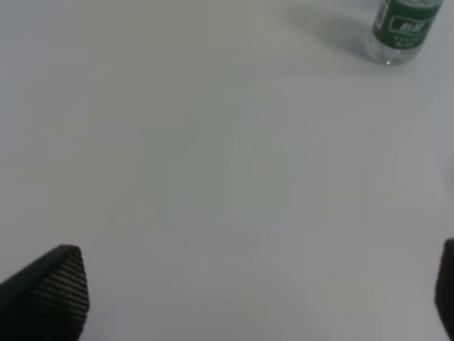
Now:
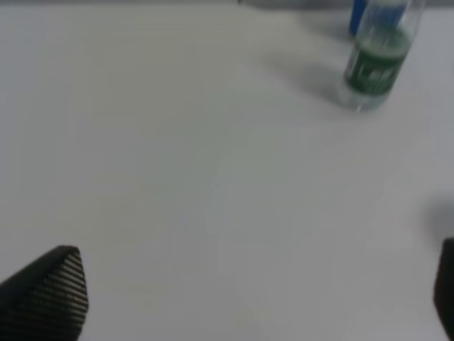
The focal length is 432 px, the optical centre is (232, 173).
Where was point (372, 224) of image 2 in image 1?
[402, 185]
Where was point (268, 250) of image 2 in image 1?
[292, 212]
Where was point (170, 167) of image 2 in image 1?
[190, 128]
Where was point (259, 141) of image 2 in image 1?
[282, 100]
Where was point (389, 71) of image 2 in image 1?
[421, 24]
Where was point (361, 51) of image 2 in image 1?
[391, 3]
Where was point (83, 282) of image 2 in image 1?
on the gripper
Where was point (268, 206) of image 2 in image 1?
[291, 167]
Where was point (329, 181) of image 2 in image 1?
[356, 141]
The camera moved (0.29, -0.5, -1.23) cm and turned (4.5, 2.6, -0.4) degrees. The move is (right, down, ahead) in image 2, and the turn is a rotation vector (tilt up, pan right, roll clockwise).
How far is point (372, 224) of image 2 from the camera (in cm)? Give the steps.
In image 1: (402, 185)
Lens distortion: small
With the camera's turn undone = (402, 185) rotated by (-4.5, -2.6, 0.4) degrees = (380, 220)
Parallax in x = 380 - 372 = 8 px, too small to triangulate
Estimated depth ≈ 40.8 cm
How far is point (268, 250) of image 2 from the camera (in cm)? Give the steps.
In image 1: (292, 212)
Lens distortion: small
With the camera's turn undone = (292, 212) rotated by (-4.5, -2.6, 0.4) degrees = (272, 247)
Parallax in x = 272 - 268 = 4 px, too small to triangulate
Estimated depth ≈ 38.3 cm
